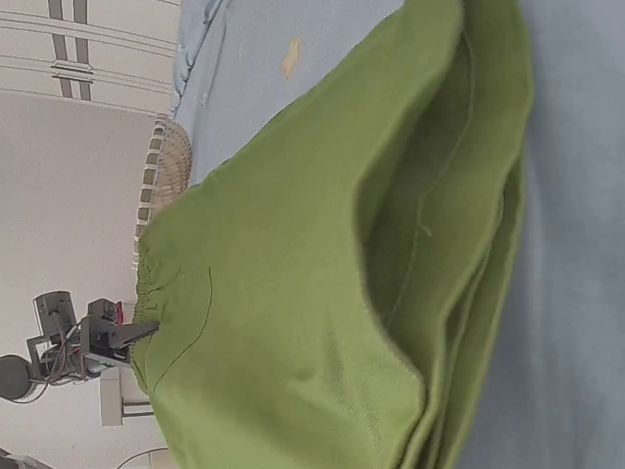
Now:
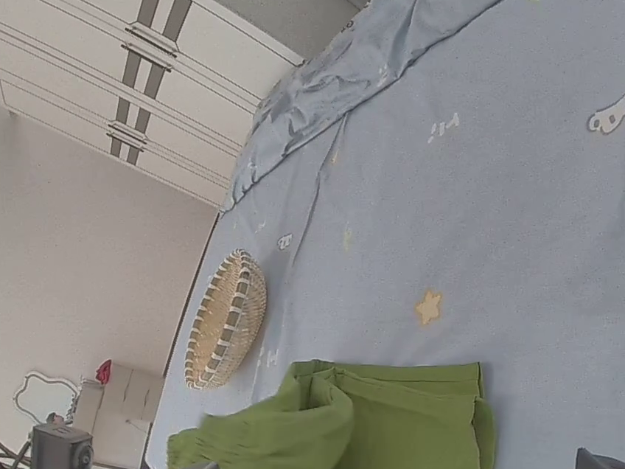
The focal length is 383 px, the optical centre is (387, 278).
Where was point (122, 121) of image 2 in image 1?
[63, 58]
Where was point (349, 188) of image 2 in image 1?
[245, 7]
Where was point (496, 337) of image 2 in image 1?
[345, 32]
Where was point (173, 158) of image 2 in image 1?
[123, 81]
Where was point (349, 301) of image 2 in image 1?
[240, 106]
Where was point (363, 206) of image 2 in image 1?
[253, 12]
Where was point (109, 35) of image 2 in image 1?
out of view
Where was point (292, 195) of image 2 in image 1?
[211, 52]
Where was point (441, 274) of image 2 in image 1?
[302, 15]
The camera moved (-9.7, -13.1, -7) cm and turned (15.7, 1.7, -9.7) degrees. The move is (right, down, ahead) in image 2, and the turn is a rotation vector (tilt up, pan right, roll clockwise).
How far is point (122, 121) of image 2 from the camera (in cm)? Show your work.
In image 1: (63, 58)
Lens distortion: too large to triangulate
Depth: about 175.9 cm
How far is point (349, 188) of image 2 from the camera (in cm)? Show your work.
In image 1: (245, 7)
Lens distortion: too large to triangulate
Depth: about 60.5 cm
